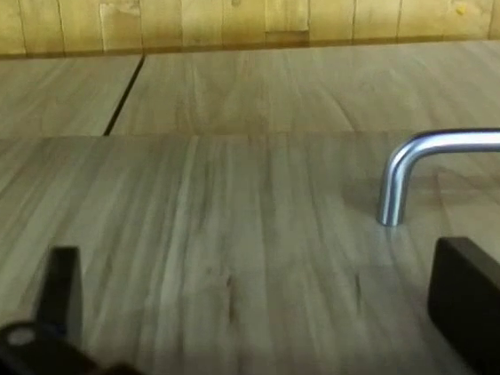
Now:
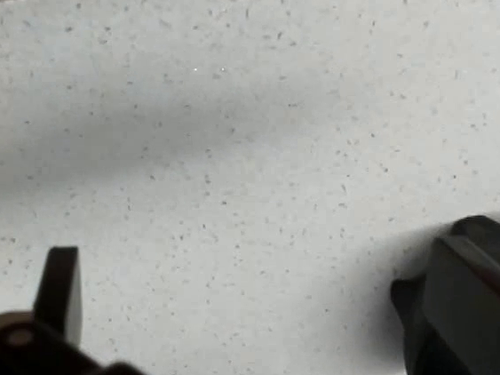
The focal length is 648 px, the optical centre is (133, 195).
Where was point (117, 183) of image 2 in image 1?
out of view
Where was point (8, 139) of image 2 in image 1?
out of view
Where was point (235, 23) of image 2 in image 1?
out of view
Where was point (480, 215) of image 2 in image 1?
out of view
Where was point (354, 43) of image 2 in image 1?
out of view
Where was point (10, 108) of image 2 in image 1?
out of view
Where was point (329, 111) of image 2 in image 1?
out of view
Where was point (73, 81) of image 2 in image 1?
out of view
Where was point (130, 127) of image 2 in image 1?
out of view
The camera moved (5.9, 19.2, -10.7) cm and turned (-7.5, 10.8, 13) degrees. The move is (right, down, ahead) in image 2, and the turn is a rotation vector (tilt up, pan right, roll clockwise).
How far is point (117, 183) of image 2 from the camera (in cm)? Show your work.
Same point in image 1: out of view, so can't triangulate
Depth ≈ 32.5 cm
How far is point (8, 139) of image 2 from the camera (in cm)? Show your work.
Same point in image 1: out of view, so can't triangulate
Depth ≈ 30.3 cm
